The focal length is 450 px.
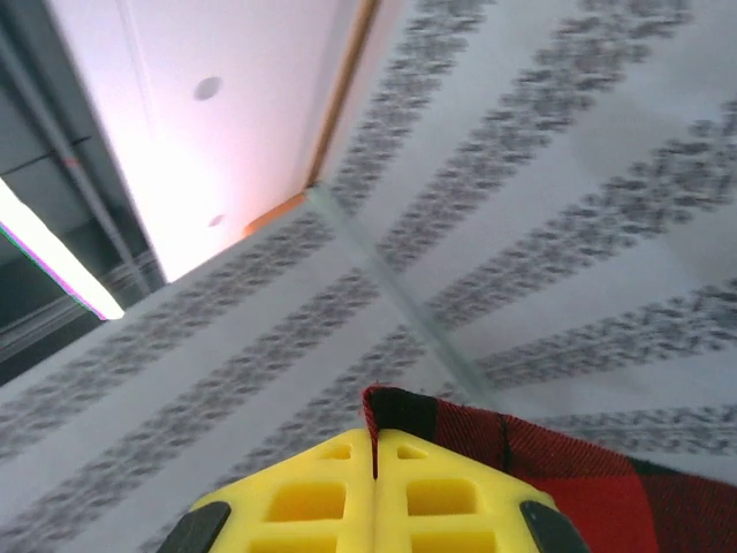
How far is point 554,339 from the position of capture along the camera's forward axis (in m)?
0.621

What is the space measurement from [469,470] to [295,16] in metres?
2.500

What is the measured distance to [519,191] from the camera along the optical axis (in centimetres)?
52.4

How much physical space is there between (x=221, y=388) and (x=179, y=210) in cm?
261.9

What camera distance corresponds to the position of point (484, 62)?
463 mm

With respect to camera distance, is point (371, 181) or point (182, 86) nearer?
point (371, 181)

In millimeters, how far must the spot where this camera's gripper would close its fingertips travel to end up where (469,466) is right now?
26

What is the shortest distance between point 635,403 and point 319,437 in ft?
1.508

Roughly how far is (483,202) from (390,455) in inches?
21.00

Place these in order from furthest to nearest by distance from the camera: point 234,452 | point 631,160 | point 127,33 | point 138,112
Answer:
1. point 138,112
2. point 127,33
3. point 234,452
4. point 631,160

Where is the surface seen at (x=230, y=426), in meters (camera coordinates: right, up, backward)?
(-0.213, -0.224, -0.697)

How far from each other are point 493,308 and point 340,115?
3023 mm

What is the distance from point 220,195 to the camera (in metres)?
3.243

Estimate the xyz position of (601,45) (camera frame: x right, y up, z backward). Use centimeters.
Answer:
(19.4, 19.6, -37.2)

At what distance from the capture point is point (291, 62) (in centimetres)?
245.9

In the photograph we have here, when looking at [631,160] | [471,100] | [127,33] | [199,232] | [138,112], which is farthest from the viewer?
[199,232]

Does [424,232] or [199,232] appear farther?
[199,232]

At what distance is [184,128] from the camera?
2.335 meters

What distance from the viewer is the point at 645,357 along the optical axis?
1.715 ft

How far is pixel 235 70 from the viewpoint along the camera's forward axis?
7.277 ft

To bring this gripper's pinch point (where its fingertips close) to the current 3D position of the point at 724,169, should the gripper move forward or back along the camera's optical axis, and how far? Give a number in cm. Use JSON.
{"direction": "forward", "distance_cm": 26.4}

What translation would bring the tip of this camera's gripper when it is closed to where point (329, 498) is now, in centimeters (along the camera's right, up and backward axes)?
(-0.7, 0.1, 2.2)

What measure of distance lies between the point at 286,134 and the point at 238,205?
775 millimetres

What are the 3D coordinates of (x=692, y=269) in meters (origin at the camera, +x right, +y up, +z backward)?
(0.305, 0.012, -0.422)

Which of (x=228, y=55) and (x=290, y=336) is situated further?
(x=228, y=55)

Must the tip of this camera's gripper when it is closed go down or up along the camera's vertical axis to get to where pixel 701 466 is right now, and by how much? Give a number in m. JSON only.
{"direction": "down", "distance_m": 0.193}

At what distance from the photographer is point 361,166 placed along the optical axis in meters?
0.726
